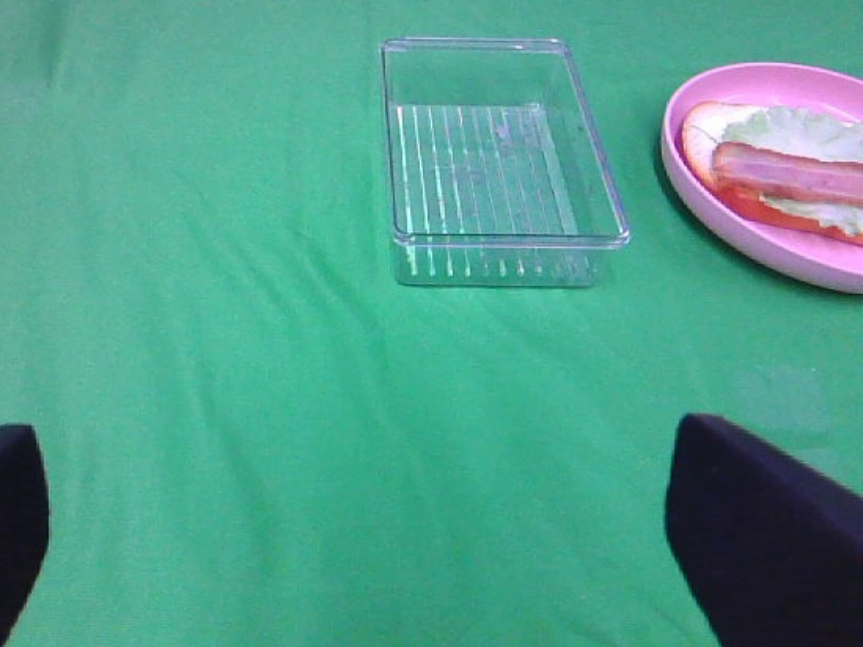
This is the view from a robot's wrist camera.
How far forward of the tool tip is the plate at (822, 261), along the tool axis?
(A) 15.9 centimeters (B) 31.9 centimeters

(B) 31.9 centimeters

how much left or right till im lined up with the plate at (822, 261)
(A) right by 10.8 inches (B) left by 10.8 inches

(A) right by 10.8 inches

